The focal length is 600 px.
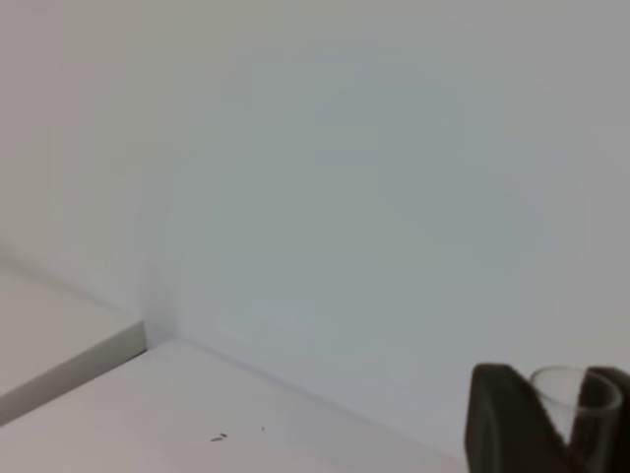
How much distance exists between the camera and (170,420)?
1.452ft

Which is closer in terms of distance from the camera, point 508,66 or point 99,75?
point 508,66

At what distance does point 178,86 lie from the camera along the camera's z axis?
1.447ft

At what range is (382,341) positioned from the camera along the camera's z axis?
1.392 ft

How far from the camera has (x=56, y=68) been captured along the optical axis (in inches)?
19.98

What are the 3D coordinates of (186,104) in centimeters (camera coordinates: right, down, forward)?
(-8.7, -11.0, 44.4)

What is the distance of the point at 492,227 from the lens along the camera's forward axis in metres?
0.351

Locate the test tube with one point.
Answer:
(580,393)

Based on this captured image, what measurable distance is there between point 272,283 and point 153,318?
0.162 meters

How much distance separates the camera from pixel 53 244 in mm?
610

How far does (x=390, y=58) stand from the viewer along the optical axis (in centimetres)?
34.7

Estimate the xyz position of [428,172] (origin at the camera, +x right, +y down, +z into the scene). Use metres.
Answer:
(0.075, -0.049, 0.361)

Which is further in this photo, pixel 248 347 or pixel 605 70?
pixel 248 347

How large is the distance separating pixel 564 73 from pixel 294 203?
0.634ft

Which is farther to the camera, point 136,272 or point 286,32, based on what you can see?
point 136,272

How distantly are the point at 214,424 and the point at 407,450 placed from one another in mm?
141

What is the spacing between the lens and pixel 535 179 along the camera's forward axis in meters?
0.328

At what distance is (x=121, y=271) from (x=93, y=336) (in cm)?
6.4
